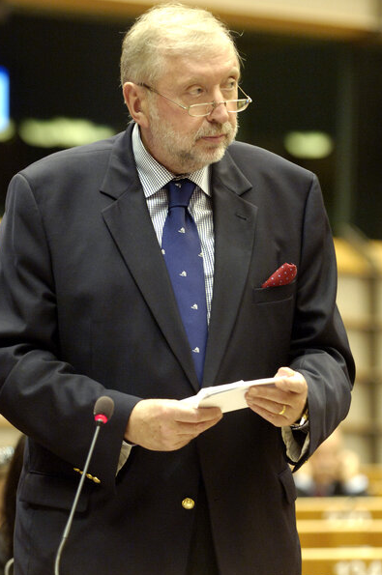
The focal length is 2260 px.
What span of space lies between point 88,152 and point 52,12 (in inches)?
485

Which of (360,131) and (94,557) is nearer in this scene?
(94,557)

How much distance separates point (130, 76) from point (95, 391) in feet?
2.71

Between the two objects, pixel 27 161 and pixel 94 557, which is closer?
pixel 94 557

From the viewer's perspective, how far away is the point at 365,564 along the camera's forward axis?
7749 millimetres

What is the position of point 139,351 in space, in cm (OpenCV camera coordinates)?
(-9, 12, 418)

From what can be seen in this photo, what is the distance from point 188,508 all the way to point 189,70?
2.75 feet

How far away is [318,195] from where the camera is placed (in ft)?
15.3

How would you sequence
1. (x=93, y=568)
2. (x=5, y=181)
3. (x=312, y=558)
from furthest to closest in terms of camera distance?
(x=5, y=181) > (x=312, y=558) > (x=93, y=568)

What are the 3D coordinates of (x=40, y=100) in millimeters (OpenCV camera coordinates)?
(-1166, -1450, 17448)

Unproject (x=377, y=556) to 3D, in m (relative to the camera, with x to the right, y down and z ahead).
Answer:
(0.64, 0.92, 7.76)

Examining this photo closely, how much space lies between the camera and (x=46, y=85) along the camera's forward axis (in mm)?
17480

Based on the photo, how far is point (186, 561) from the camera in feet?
13.4

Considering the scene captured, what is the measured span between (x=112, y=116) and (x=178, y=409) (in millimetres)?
13943

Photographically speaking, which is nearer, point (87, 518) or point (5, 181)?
point (87, 518)

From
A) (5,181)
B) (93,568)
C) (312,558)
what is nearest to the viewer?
(93,568)

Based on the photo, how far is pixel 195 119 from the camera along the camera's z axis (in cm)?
431

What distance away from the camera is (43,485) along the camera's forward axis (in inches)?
164

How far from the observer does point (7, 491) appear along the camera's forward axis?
565 centimetres

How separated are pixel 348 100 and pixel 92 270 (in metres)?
15.1

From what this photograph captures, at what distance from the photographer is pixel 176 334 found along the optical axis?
4.17 metres

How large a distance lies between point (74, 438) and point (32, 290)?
376mm

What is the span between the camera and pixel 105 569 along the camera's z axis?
4.05m
